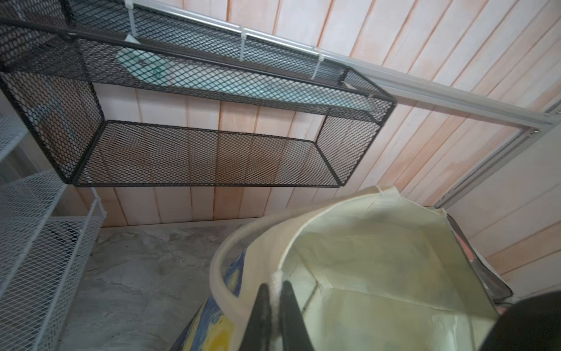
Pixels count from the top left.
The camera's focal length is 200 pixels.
From where the picture was taken, the spot at pixel (x=278, y=204) is about 21 inches away.
The straight-line distance between the spot at pixel (x=278, y=204) and the spot at pixel (x=286, y=100) is 14 inches.
The spot at pixel (x=65, y=64) is at a depth of 5 inches.
The depth of the spot at pixel (x=135, y=12) is 8 inches.
Measured from the camera, the closer of the spot at pixel (x=286, y=100) and the spot at pixel (x=316, y=36) is the spot at pixel (x=286, y=100).
From where the picture was taken, the spot at pixel (x=305, y=137) is about 16 inches away.
The spot at pixel (x=293, y=303) appears at a camera distance of 3 inches.
Straight-line distance, the spot at pixel (x=316, y=36) to the spot at pixel (x=305, y=137): 7 inches.
